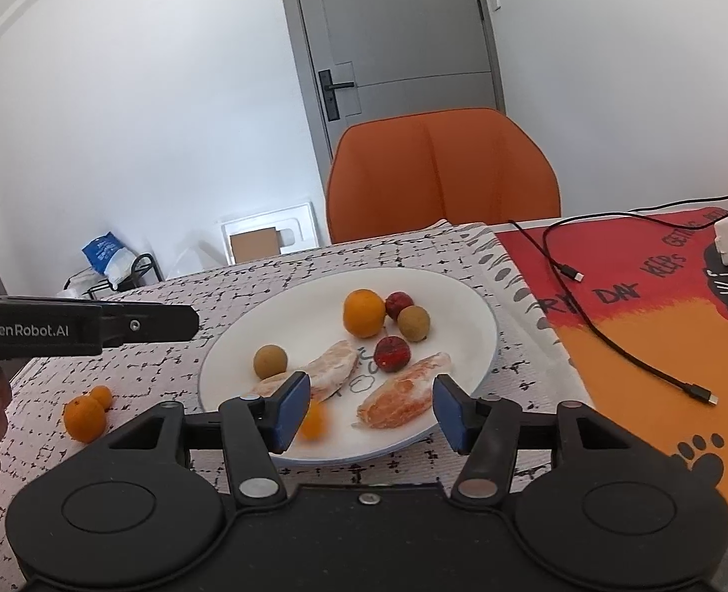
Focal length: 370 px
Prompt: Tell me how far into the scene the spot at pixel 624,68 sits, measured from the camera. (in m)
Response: It's 0.602 m away.

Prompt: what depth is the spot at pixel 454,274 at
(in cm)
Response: Roughly 37.3 cm.

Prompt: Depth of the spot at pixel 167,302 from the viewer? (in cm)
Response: 47.0 cm.

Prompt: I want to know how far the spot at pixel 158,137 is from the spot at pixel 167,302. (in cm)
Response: It comes to 153.2 cm.

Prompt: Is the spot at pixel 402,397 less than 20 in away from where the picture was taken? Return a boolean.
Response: true

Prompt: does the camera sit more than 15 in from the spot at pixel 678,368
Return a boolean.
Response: false

